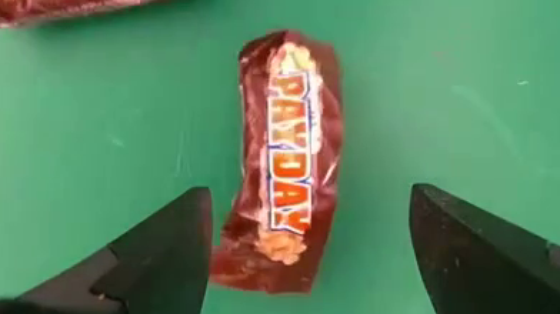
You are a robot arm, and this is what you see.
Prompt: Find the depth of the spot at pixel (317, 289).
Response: About 184 millimetres from the camera.

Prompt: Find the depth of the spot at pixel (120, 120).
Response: About 187 millimetres from the camera.

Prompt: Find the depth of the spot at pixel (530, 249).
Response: About 75 millimetres from the camera.

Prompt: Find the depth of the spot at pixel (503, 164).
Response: About 180 millimetres from the camera.

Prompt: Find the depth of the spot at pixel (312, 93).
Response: About 160 millimetres from the camera.

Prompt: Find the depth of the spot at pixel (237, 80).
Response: About 185 millimetres from the camera.

